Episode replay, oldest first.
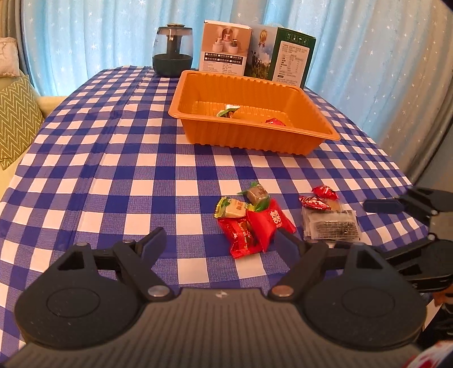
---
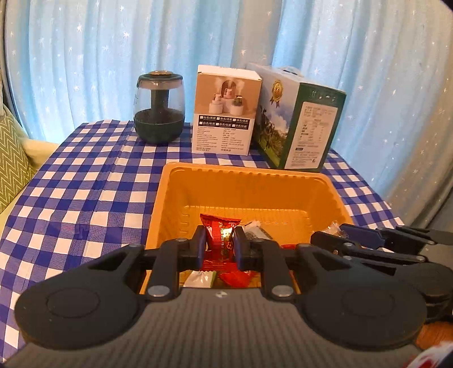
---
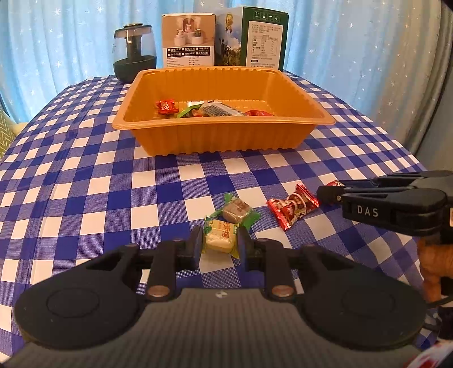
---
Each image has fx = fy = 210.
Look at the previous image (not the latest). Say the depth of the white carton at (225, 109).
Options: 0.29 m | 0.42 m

0.42 m

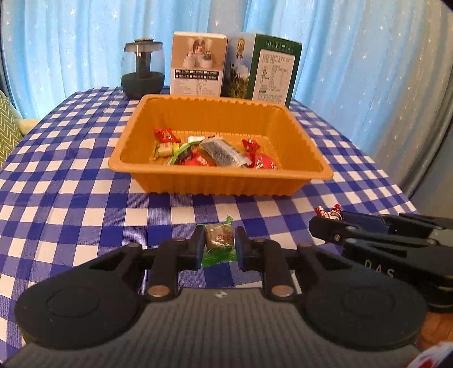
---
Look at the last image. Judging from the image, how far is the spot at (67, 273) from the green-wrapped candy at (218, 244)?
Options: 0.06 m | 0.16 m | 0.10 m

0.10 m

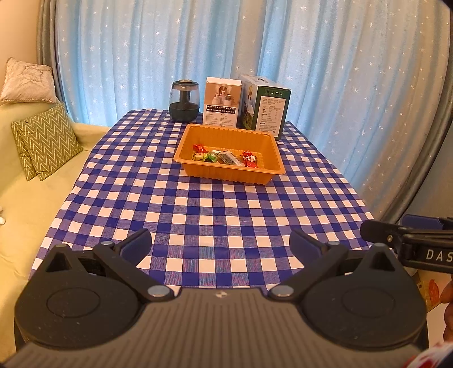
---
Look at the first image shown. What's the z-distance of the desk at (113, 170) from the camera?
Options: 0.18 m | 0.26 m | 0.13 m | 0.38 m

0.26 m

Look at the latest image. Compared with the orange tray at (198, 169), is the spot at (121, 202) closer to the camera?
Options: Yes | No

Yes

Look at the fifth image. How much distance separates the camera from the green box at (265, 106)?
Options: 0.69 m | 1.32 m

0.69 m

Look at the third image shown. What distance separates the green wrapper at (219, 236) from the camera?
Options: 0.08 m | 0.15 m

0.15 m

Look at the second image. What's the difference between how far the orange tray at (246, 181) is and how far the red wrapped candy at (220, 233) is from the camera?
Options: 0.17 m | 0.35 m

0.17 m

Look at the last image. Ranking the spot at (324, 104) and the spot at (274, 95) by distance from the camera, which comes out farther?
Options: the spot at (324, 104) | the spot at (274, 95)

the spot at (324, 104)

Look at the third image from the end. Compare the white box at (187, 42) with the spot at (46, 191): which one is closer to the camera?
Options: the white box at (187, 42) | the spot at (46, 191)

the spot at (46, 191)

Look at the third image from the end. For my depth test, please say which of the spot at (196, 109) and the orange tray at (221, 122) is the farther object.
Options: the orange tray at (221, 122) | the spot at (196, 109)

the spot at (196, 109)

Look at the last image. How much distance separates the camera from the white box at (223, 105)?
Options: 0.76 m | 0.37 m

0.76 m

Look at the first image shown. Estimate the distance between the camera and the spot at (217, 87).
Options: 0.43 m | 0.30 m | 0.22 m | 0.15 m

0.43 m

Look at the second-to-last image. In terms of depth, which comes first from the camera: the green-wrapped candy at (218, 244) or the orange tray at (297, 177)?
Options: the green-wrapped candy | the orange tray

the green-wrapped candy

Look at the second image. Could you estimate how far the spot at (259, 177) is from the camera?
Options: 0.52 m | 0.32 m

0.32 m

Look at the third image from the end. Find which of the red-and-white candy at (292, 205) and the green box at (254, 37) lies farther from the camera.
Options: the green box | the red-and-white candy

the green box

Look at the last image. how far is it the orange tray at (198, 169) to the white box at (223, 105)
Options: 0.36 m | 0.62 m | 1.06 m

0.36 m

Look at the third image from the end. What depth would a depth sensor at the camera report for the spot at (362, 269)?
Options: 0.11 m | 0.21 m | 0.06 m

0.06 m

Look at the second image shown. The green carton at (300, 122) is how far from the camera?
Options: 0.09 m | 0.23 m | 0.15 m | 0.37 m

0.37 m

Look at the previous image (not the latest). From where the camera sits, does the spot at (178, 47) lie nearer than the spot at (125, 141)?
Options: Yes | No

No

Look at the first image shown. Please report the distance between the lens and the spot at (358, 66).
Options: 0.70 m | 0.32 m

0.70 m

